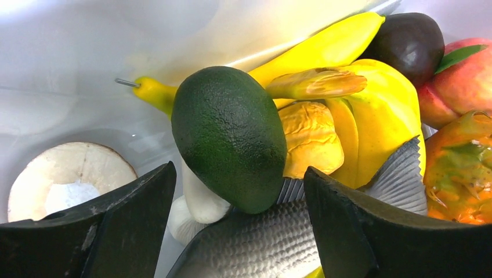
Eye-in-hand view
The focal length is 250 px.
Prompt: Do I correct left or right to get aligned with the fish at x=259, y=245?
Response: Right.

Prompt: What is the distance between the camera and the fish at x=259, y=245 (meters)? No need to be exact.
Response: Approx. 0.16 meters.

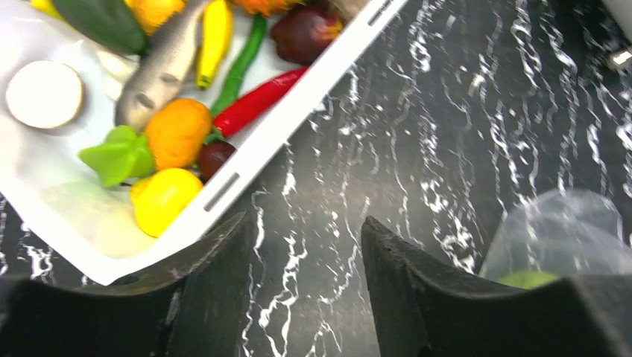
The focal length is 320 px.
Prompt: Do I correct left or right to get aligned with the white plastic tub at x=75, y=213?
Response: Left.

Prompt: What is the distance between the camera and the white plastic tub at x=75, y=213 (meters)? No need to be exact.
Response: Approx. 0.25 meters.

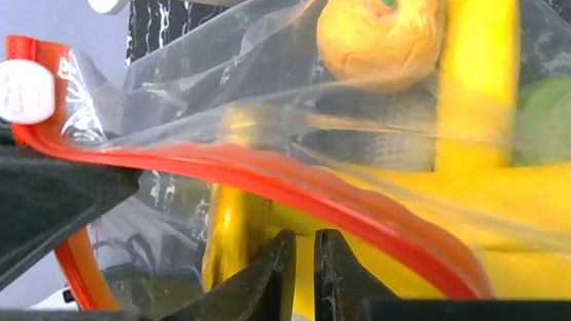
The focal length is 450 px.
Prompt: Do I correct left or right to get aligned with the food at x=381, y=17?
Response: Right.

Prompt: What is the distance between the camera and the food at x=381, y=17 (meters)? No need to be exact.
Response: Approx. 0.19 meters.

